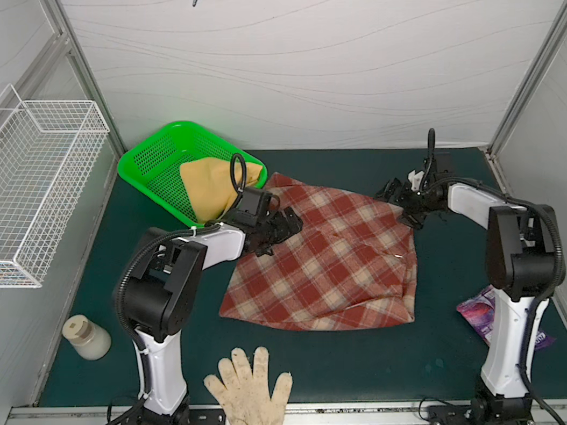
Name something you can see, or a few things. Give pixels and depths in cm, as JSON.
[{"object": "white knit work glove", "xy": [255, 410], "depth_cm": 76.8}]
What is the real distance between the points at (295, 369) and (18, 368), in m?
0.559
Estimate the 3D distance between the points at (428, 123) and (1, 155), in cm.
106.7
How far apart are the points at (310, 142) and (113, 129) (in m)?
0.598
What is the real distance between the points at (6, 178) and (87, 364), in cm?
41.0
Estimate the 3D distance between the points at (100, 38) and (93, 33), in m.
0.020
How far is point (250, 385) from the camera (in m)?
0.801
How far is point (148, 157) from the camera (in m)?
1.143
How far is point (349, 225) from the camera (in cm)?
104.5
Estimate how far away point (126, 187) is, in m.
1.041
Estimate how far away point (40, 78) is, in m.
0.832
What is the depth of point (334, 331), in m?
0.862
